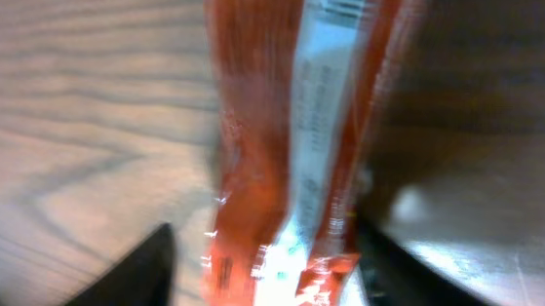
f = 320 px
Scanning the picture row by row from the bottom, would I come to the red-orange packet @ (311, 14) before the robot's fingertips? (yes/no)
No
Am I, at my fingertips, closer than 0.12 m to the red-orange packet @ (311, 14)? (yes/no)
Yes
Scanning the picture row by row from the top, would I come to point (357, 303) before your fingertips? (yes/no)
No
